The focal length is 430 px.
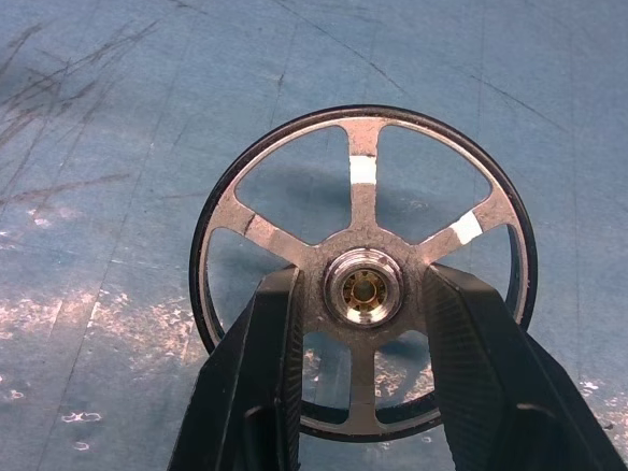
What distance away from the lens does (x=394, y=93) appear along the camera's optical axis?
164 millimetres

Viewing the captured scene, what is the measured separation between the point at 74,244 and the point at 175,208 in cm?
3.3

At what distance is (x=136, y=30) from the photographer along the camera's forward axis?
161mm

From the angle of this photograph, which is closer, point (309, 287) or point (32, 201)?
point (309, 287)

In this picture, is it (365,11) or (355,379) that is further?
(365,11)

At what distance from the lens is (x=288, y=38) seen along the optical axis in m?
0.167

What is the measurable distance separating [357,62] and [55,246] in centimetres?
12.7

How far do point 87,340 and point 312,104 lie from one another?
110 mm

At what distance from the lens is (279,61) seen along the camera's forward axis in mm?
163

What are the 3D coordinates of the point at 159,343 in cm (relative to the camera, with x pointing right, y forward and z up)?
(-4.7, 13.0, -3.3)

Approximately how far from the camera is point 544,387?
0.064m

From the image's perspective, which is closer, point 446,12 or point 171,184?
point 171,184

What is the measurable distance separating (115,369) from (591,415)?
0.391ft

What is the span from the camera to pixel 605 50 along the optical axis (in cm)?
18.4

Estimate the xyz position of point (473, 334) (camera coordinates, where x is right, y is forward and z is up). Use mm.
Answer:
(26, 71, -17)

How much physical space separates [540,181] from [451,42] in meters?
0.068

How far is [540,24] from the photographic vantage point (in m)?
0.184

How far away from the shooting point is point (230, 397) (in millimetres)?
63

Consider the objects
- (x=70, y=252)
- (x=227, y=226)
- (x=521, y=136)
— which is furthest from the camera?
(x=521, y=136)

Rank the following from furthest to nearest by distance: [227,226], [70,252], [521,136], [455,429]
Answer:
[521,136] > [70,252] > [227,226] > [455,429]

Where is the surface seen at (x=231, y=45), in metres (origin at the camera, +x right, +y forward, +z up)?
(-0.032, 0.163, 0.074)

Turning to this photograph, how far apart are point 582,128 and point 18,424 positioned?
0.218 meters

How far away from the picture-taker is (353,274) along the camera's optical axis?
0.098m
